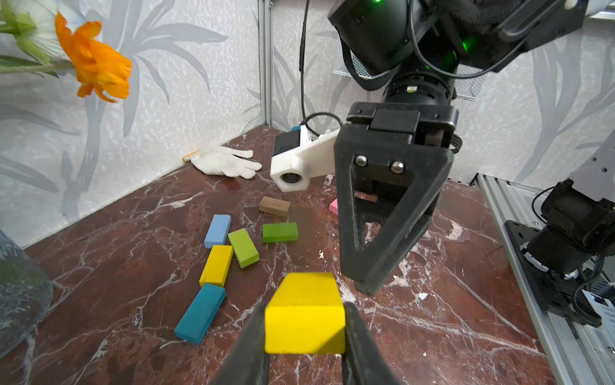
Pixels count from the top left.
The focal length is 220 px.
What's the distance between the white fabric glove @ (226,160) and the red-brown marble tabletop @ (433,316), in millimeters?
~506 millimeters.

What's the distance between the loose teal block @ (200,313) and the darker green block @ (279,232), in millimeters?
~157 millimeters.

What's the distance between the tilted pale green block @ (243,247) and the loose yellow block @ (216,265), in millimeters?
~46 millimeters.

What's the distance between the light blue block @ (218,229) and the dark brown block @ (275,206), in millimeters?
~110 millimeters.

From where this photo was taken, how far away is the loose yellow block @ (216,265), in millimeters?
~312 millimeters.

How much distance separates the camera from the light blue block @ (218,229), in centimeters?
~36.5 centimeters.

